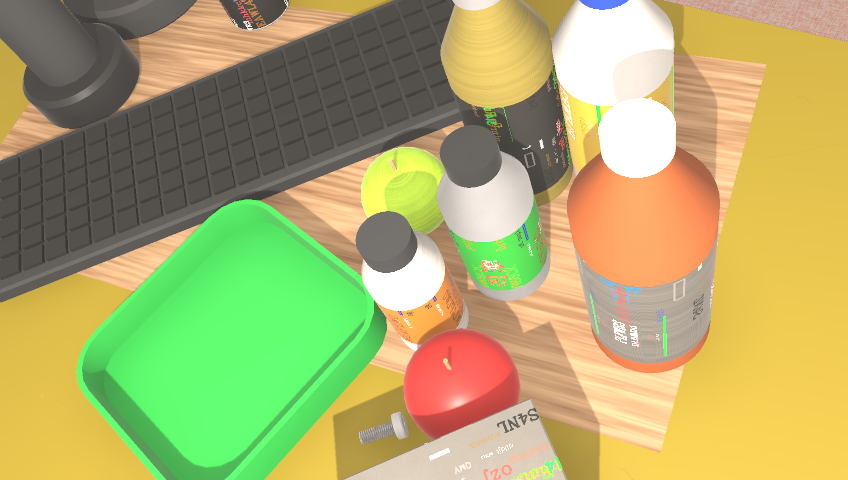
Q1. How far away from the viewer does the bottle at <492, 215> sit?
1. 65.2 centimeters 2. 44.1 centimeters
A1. 2

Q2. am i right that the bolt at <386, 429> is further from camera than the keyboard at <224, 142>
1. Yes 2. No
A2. 2

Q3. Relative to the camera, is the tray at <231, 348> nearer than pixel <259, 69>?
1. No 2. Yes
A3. 2

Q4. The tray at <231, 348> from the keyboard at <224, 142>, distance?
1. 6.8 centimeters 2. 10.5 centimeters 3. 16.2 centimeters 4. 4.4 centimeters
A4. 3

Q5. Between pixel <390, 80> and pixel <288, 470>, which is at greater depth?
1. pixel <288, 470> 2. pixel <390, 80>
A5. 2

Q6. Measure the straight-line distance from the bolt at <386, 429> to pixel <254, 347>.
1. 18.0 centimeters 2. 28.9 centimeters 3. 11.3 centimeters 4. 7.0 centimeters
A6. 3

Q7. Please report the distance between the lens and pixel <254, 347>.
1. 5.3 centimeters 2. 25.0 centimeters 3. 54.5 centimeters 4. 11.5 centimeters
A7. 3

